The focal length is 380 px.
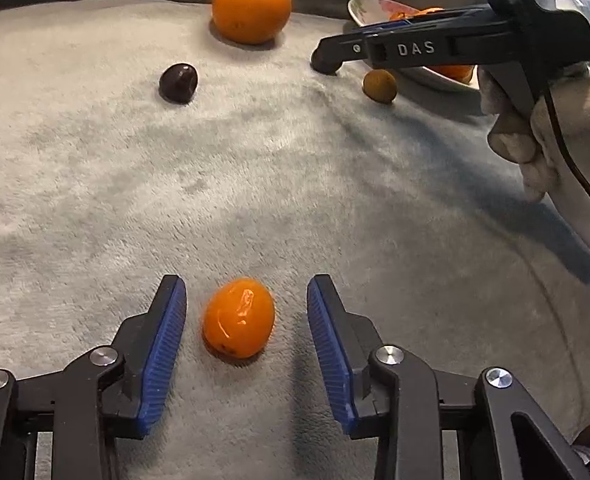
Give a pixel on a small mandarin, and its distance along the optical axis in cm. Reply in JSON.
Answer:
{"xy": [238, 318], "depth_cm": 11.9}

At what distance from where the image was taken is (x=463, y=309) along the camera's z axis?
0.167 meters

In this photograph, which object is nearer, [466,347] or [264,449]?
[264,449]

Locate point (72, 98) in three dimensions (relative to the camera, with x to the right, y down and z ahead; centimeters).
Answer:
(-12.8, -7.9, 17.6)

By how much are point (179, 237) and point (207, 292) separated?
27 mm

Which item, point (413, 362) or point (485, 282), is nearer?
point (413, 362)

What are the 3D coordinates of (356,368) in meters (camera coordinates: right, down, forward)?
(0.015, 0.029, 0.081)

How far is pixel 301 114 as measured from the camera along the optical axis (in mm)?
224

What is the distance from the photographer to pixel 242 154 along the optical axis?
189 mm

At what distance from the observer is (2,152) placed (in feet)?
0.457

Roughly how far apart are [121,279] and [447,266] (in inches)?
5.97

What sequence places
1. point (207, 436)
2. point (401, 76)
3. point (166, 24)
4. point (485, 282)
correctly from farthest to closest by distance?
point (401, 76), point (166, 24), point (485, 282), point (207, 436)

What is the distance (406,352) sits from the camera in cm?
8.5

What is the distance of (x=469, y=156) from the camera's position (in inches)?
10.01

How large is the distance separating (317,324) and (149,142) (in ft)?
0.415

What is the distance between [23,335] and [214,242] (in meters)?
0.085

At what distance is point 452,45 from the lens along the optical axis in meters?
0.150

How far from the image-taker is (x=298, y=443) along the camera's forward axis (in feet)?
0.375
